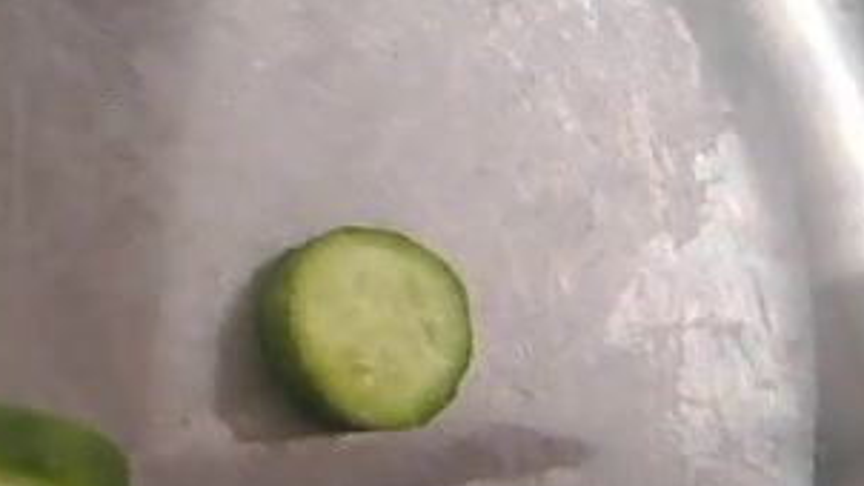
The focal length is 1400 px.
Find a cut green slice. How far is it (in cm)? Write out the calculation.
Position in the image: (361, 313)
Edges: (258, 327), (470, 327)
Size in the image = 470 − 258 = 212 px
Real size ≈ 2.1 cm
Distance = focal length × real size ÷ size in the image = 1400 × 2.1 ÷ 212 = 13.9 cm
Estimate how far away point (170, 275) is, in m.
0.138
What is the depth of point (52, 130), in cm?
13.5
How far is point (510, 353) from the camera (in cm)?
15.4
